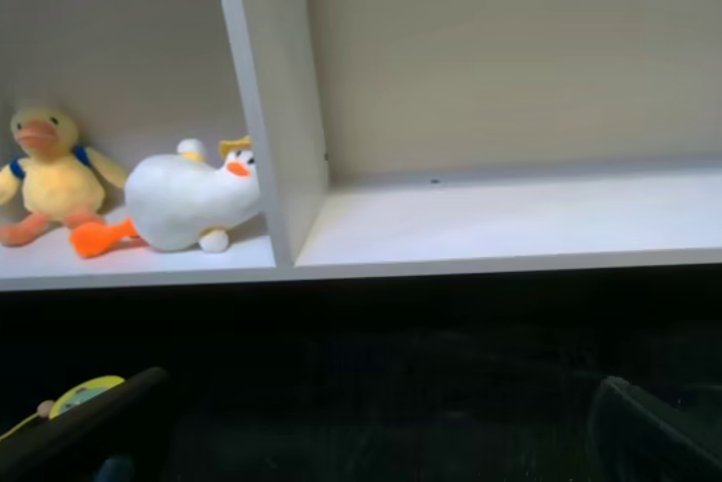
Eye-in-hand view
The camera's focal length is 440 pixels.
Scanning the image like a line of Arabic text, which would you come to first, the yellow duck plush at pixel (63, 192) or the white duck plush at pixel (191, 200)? The white duck plush.
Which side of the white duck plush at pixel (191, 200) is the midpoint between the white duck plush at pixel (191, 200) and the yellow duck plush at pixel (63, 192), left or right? Left.
